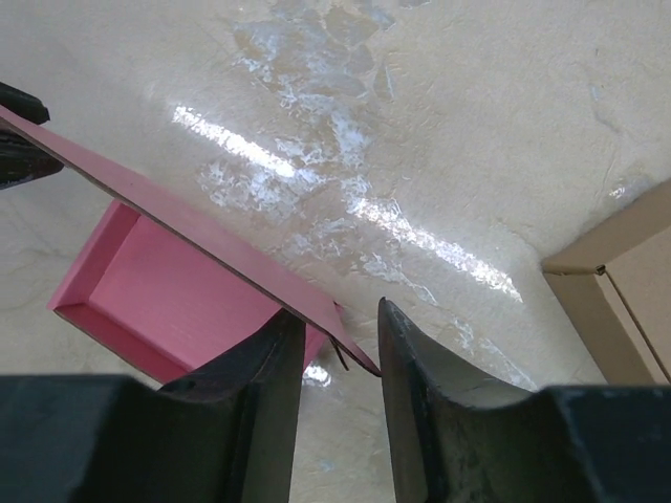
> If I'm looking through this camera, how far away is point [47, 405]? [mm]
The camera is 32 mm from point [47, 405].
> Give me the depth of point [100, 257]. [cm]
It's 23 cm away.
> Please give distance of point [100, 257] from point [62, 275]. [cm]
~3 cm
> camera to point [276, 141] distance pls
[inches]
9 in or so.
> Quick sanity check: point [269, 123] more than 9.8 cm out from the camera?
Yes
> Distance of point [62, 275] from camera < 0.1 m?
No
